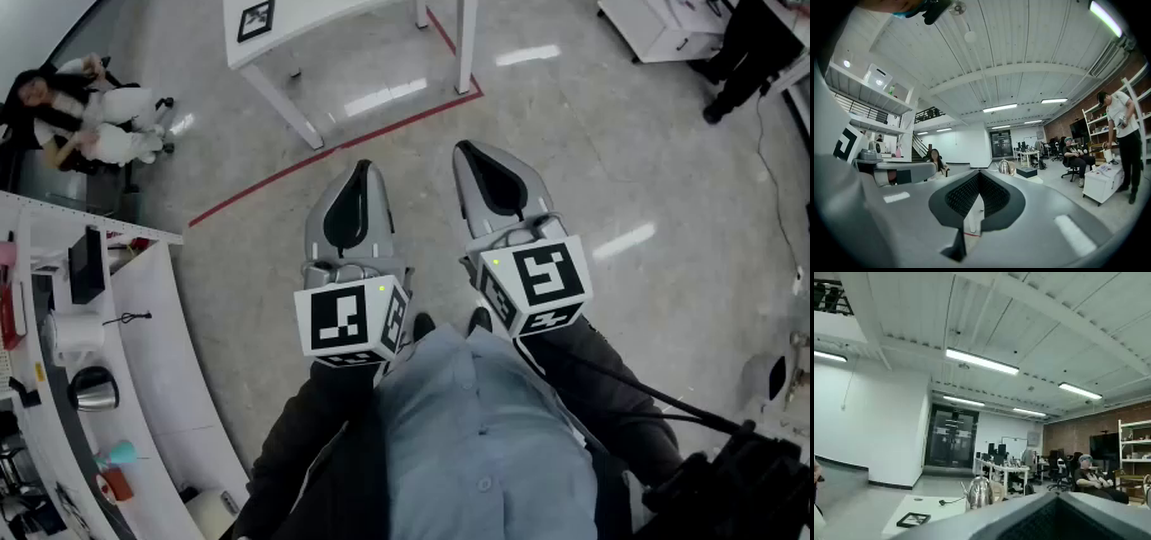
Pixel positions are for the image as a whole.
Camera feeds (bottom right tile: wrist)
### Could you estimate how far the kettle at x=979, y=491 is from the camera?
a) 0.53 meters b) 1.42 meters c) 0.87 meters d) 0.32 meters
c) 0.87 meters

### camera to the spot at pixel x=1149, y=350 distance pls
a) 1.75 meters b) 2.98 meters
a) 1.75 meters

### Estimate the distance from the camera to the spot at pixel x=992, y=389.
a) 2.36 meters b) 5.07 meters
b) 5.07 meters

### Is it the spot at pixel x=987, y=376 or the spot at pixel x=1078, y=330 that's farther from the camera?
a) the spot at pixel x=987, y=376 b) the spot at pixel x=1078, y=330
a) the spot at pixel x=987, y=376

